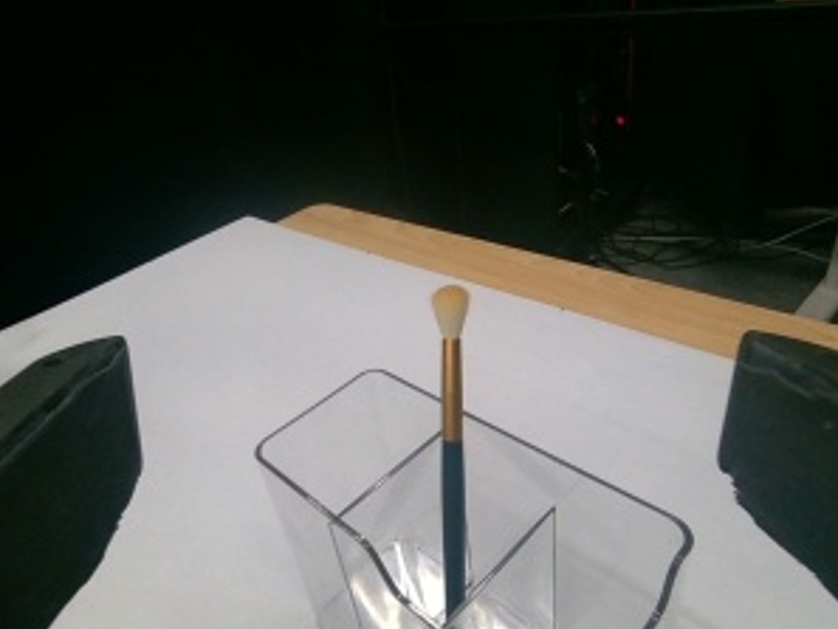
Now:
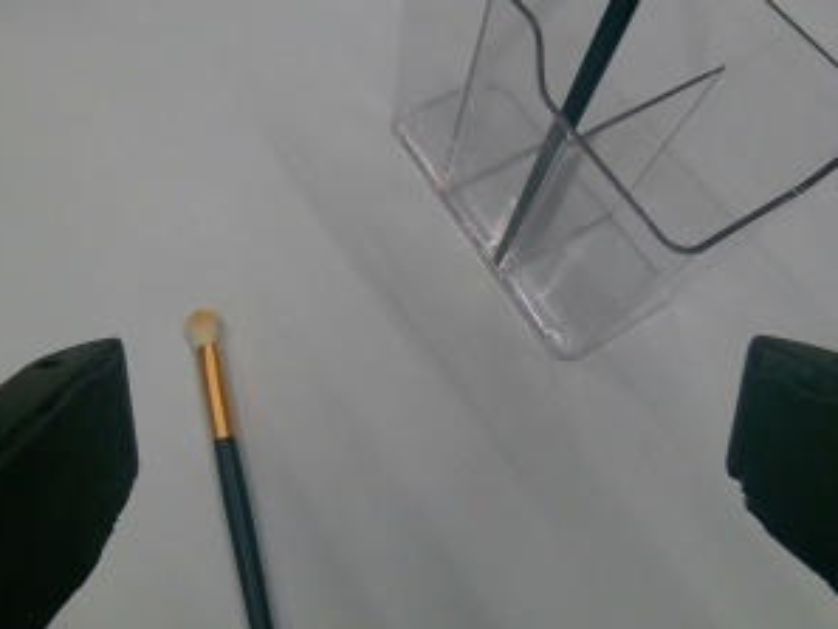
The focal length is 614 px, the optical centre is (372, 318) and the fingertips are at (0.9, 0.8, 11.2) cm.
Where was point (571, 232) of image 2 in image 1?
out of view
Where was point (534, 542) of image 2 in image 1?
out of view
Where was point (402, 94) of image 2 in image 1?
[312, 597]
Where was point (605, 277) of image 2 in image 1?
out of view
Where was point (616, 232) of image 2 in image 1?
out of view
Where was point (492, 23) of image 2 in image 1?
[341, 547]
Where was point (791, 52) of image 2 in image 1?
[591, 490]
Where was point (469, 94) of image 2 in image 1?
[353, 596]
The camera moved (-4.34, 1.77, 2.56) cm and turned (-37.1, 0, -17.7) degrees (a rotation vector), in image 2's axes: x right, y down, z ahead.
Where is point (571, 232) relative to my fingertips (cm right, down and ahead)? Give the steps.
Same point in image 1: out of view, so can't triangulate
Depth: about 17.8 cm
Right of the camera = (x - centre x) * depth / focal length = (571 - 372) * 17.8 / 614 = 5.8 cm
Down from the camera = (y - centre y) * depth / focal length = (232 - 318) * 17.8 / 614 = -2.5 cm
From the fingertips = (right, down, depth) - fingertips = (5.8, -2.5, 17.8) - (0.9, 0.8, 11.2) = (4.9, -3.3, 6.6) cm
Would the fingertips close on that exact spot? no
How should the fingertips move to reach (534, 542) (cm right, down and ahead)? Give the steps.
Same point in image 1: out of view, so can't triangulate
Depth: about 20.4 cm
Right of the camera = (x - centre x) * depth / focal length = (534 - 372) * 20.4 / 614 = 5.4 cm
Down from the camera = (y - centre y) * depth / focal length = (542 - 318) * 20.4 / 614 = 7.4 cm
From the fingertips = (right, down, depth) - fingertips = (5.4, 7.4, 20.4) - (0.9, 0.8, 11.2) = (4.5, 6.6, 9.2) cm
Would the fingertips close on that exact spot? no
